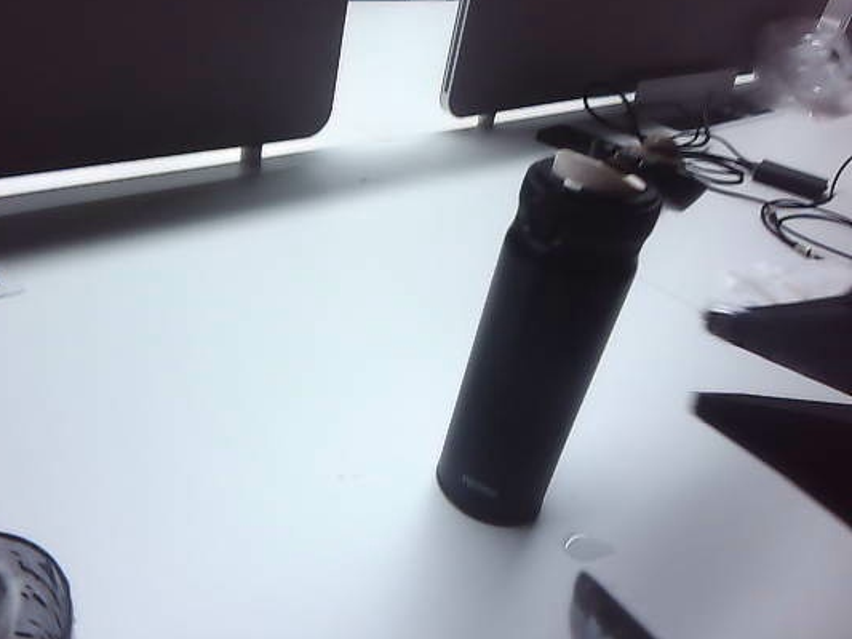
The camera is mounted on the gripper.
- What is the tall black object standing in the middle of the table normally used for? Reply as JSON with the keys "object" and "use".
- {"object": "insulated bottle", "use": "holding drinks and keeping them hot or cold"}
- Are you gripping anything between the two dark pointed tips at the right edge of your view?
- No, there is nothing held between those tips.
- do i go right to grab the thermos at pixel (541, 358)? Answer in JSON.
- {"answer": true}
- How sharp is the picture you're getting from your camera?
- Somewhat blurry
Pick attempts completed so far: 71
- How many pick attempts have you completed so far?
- 71 pick attempts
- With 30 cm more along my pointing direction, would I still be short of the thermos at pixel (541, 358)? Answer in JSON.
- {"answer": false}
